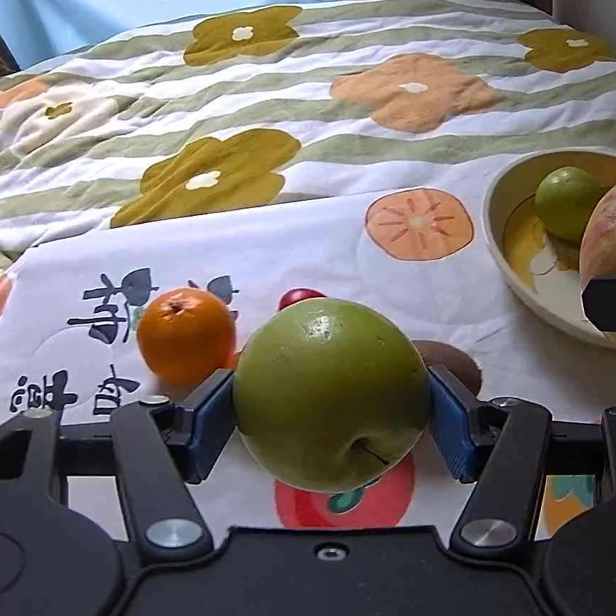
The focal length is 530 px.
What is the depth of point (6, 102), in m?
0.995
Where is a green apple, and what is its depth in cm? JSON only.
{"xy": [331, 384], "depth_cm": 12.1}
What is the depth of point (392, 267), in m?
0.378
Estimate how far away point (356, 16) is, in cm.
114.1
